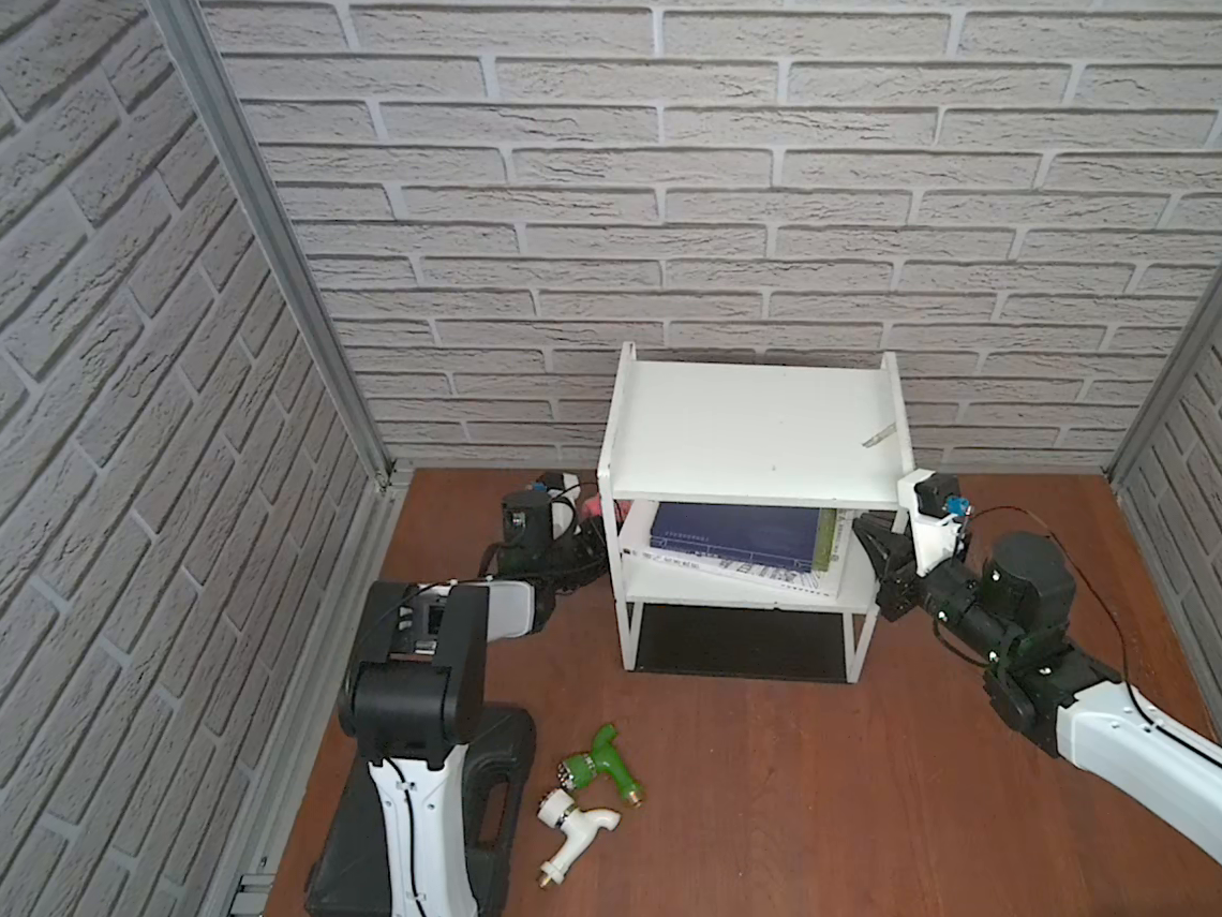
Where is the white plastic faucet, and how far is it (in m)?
(577, 826), 0.859 m
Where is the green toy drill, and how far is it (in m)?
(577, 771), 0.883 m
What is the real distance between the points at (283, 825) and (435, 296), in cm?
67.8
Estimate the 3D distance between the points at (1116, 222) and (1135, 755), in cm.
70.7
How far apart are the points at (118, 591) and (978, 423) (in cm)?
110.1
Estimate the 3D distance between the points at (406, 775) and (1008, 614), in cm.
49.4
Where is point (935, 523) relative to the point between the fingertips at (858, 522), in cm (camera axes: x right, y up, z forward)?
4.3, -0.4, -12.7
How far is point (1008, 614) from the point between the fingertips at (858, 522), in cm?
20.2
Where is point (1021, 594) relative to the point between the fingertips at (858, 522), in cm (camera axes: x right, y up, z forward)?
9.6, -6.2, -17.9
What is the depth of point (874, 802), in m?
0.901
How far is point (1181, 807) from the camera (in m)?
0.513
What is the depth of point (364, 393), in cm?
115.6
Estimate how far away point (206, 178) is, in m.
0.840
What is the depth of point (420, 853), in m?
0.613
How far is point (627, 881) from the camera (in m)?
0.840
